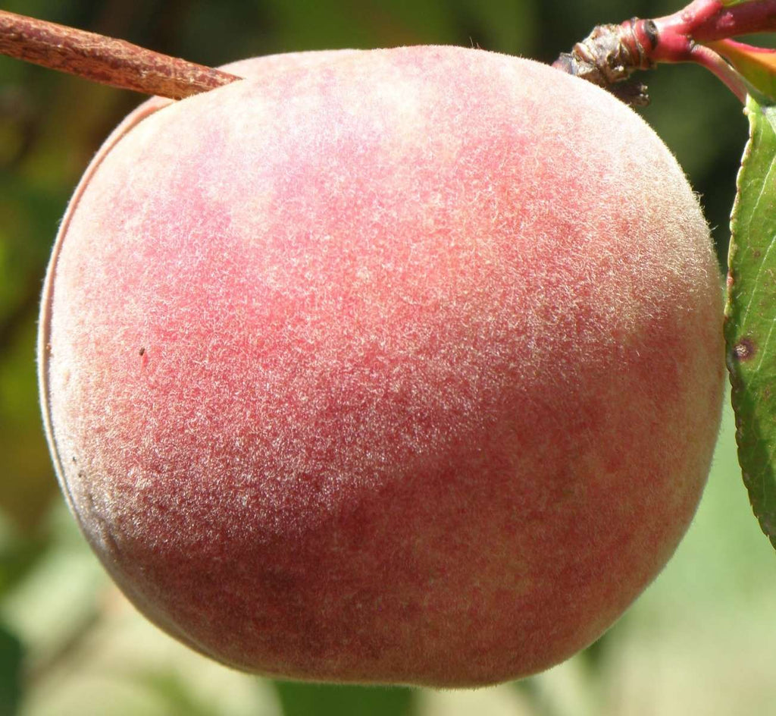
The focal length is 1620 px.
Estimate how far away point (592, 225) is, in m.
0.17
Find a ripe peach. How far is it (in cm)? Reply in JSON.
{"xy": [384, 363], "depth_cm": 16.2}
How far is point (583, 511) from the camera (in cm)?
16.9
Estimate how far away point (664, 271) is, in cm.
17.2
